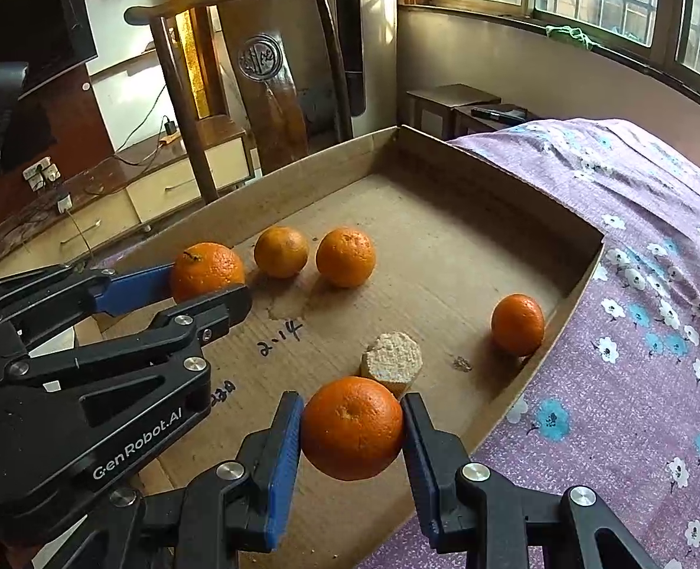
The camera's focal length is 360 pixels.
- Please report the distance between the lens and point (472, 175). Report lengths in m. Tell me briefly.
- Point (472, 175) sits 0.279 m from the camera.
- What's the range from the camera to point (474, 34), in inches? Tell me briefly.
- From where the picture was taken, point (474, 34) is about 52.1 in away.
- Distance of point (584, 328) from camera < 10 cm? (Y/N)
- N
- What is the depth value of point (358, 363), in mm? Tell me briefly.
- The distance from the camera to point (358, 363) is 188 mm.
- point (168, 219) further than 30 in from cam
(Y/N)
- Y
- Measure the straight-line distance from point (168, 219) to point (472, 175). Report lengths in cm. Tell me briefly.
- Point (472, 175) lies at a distance from point (168, 219) of about 166.3 cm.
